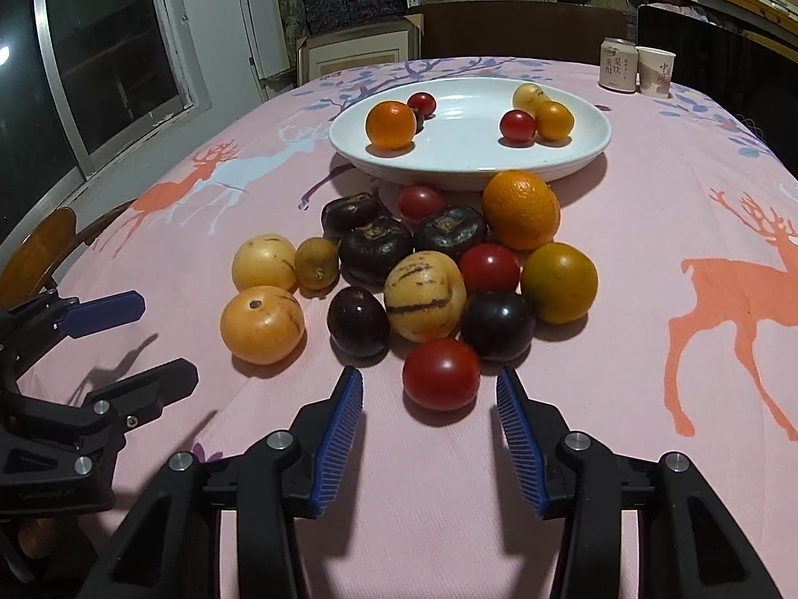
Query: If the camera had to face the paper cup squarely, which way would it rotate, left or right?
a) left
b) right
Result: b
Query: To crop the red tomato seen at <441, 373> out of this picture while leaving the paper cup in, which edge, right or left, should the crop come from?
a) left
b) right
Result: a
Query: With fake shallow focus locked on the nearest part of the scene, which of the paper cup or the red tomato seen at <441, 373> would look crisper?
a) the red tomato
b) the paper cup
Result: a
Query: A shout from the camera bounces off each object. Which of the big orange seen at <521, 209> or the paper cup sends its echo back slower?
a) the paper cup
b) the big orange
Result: a
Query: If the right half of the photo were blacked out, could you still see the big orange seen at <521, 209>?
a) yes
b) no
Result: b
